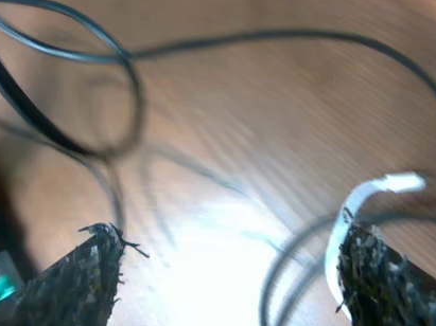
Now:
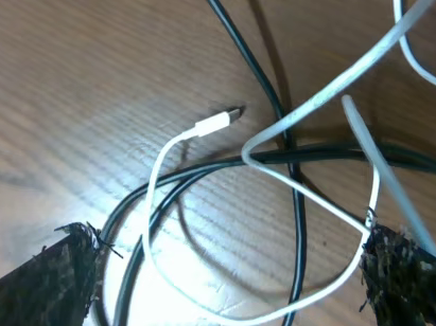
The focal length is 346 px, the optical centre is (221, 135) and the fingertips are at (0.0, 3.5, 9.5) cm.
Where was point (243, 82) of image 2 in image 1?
out of view
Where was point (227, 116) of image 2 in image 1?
[415, 176]
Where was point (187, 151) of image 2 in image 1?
[378, 201]
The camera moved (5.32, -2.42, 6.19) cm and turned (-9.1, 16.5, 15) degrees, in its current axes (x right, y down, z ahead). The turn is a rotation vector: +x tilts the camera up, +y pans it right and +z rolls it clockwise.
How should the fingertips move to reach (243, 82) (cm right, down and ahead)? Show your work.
In image 1: out of view, so can't triangulate
Estimated depth: about 18.3 cm
Right of the camera = (x - centre x) * depth / focal length = (243 - 221) * 18.3 / 346 = 1.2 cm
Down from the camera = (y - centre y) * depth / focal length = (82 - 135) * 18.3 / 346 = -2.8 cm
Offset = (right, down, depth) - fingertips = (1.2, -2.8, 18.3) - (0.0, 3.5, 9.5) = (1.2, -6.3, 8.8) cm
Between the fingers? no
